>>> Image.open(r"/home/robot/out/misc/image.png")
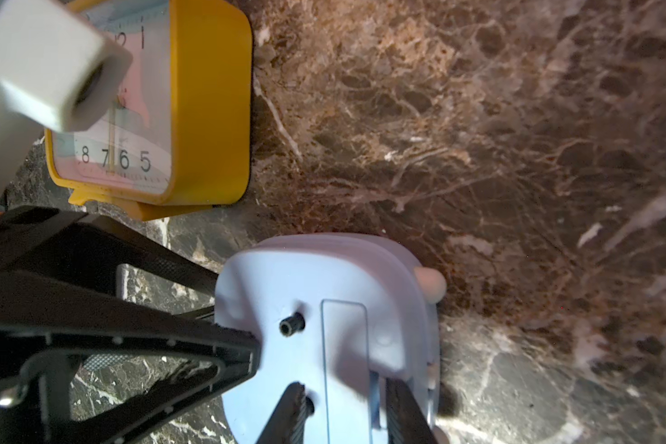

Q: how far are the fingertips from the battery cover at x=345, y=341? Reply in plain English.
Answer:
The gap is 15 millimeters.
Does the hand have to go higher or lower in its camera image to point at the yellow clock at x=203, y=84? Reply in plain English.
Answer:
Up, in its own frame.
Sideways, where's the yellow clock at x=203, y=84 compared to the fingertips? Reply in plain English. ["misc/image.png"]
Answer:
Something like 65 millimeters to the left.
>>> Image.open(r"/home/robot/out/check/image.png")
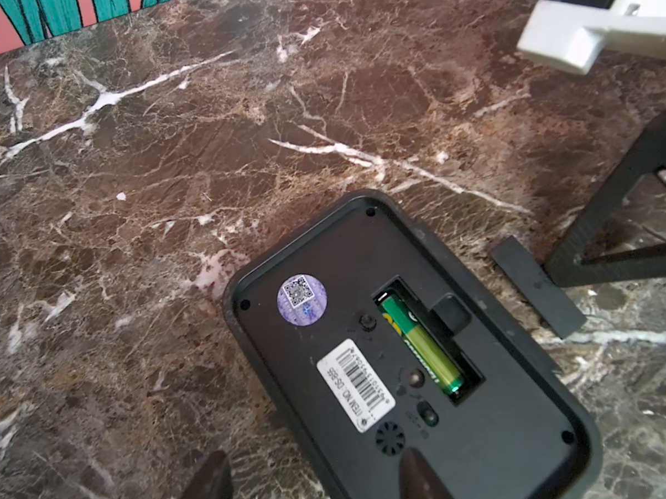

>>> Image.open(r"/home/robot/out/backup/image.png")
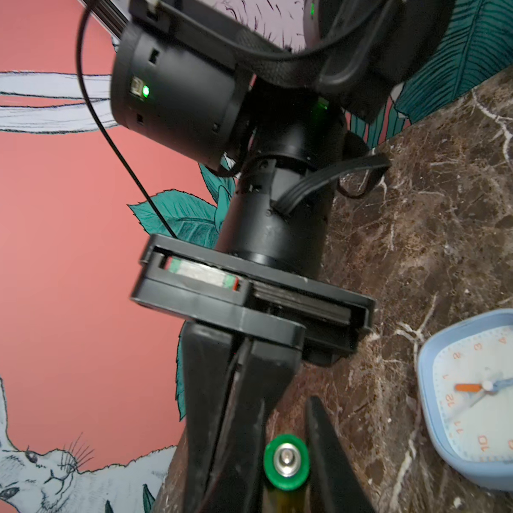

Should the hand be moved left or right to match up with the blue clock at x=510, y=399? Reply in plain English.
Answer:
Right, no doubt.
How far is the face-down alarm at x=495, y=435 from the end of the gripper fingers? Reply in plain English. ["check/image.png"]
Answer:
The face-down alarm at x=495, y=435 is 94 millimeters away.
